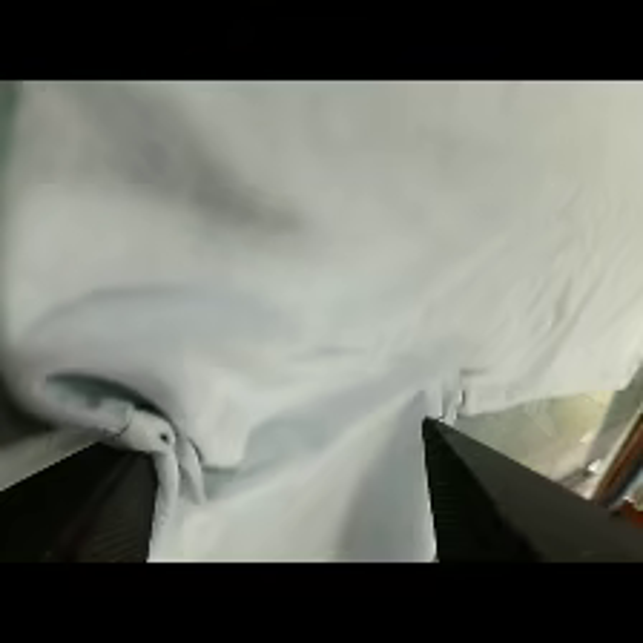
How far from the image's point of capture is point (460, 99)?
0.190 metres
